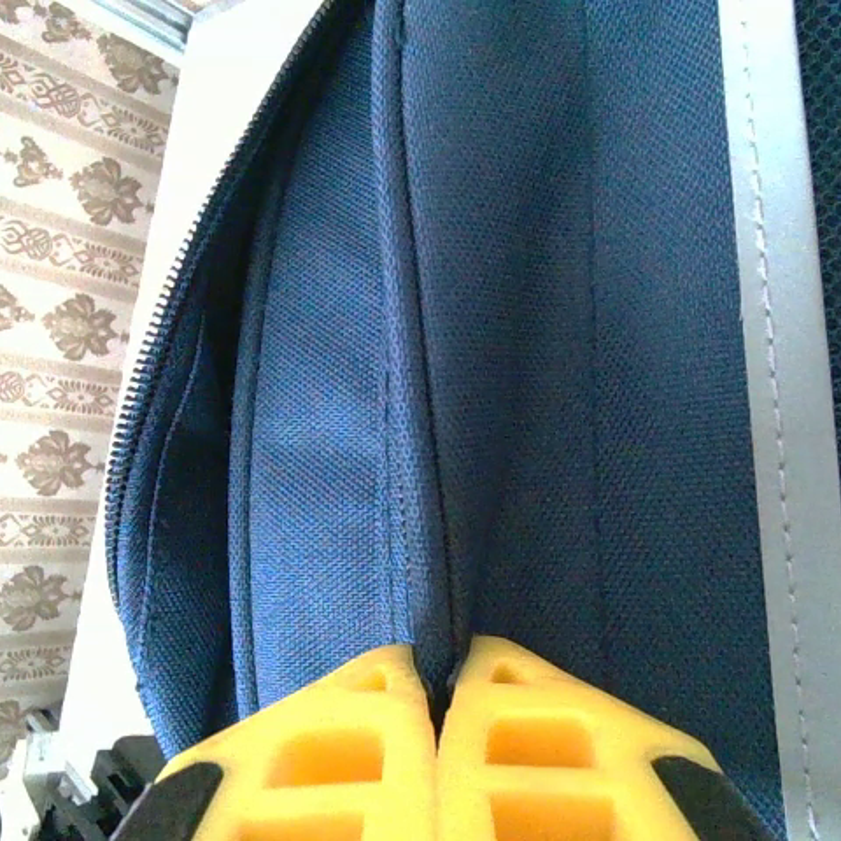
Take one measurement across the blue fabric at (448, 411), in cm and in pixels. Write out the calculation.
Actual size ≈ 9.6 cm
Edges: (151, 411), (747, 411)
Apparent size = 747 - 151 = 596 px
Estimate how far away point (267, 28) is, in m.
0.557
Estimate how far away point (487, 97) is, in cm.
10.7
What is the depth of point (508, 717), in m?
0.071
